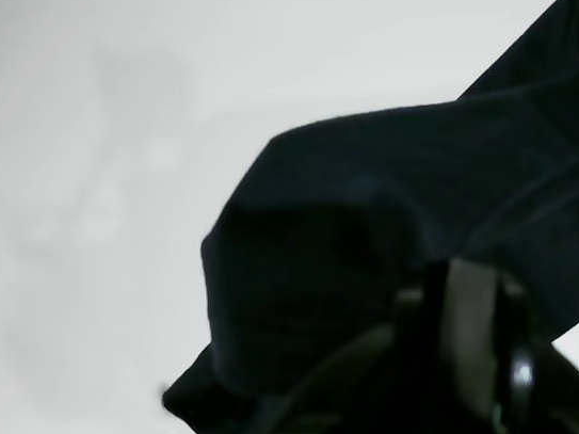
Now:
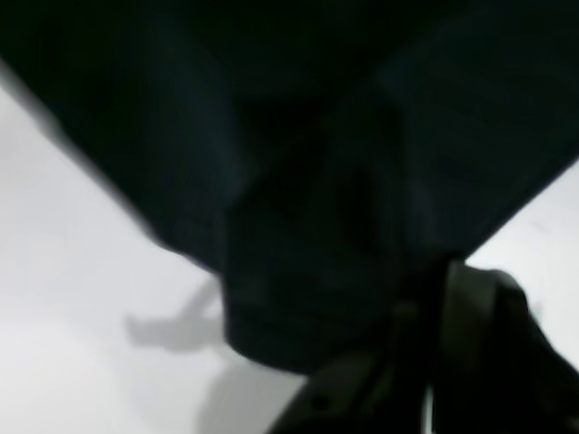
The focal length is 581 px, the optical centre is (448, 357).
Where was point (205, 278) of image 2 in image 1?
out of view
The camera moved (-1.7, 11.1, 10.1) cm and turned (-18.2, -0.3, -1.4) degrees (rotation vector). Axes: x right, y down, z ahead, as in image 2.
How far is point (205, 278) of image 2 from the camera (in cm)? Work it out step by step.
In image 1: out of view, so can't triangulate
Depth ≈ 27.2 cm
